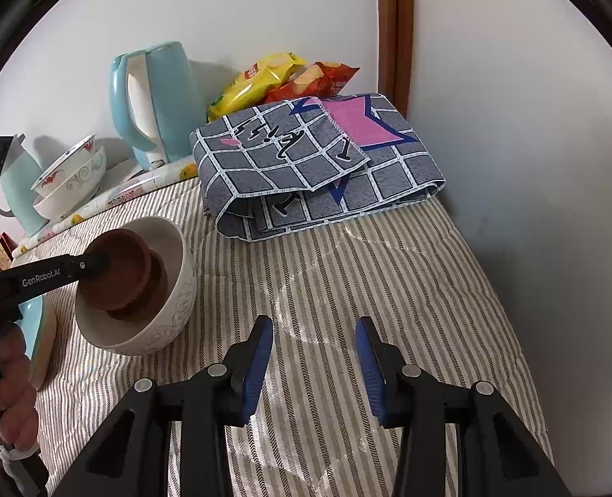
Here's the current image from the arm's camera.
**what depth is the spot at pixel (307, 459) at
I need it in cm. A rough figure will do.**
Roughly 12 cm.

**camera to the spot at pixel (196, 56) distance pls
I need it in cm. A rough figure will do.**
It's 34 cm away.

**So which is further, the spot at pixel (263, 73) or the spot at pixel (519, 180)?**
The spot at pixel (263, 73) is more distant.

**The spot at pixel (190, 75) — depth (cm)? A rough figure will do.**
I'd say 29 cm.

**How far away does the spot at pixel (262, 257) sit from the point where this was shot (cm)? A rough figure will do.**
Its depth is about 23 cm.

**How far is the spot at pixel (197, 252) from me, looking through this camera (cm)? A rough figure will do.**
It's roughly 24 cm from the lens.

